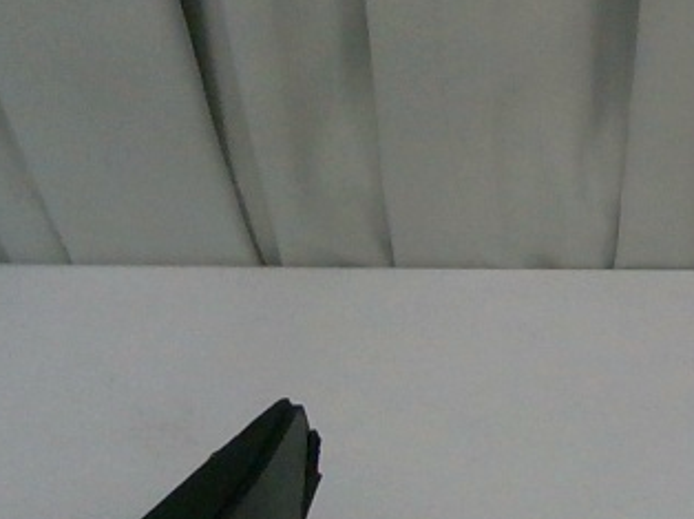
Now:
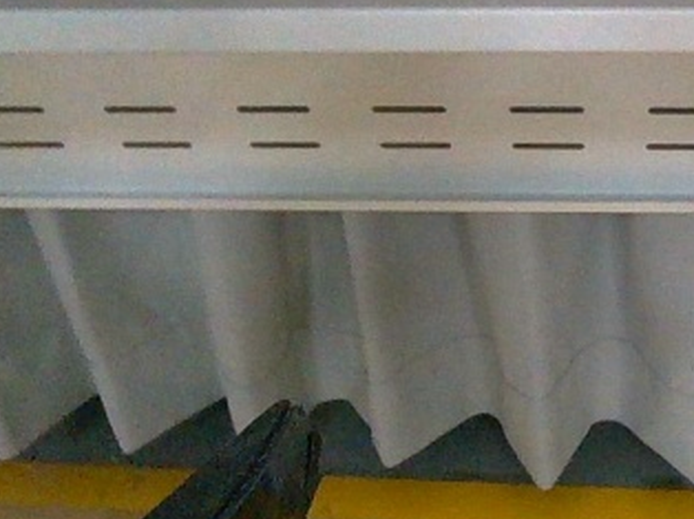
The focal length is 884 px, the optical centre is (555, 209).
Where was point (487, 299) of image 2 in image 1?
hidden
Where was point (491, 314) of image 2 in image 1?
hidden
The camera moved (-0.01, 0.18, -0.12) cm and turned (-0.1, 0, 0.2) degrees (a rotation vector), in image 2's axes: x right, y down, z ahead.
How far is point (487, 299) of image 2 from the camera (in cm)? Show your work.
In image 1: hidden, so can't triangulate
Estimated depth: about 74.8 cm
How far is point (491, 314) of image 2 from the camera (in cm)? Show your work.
In image 1: hidden, so can't triangulate
Estimated depth: about 74.3 cm
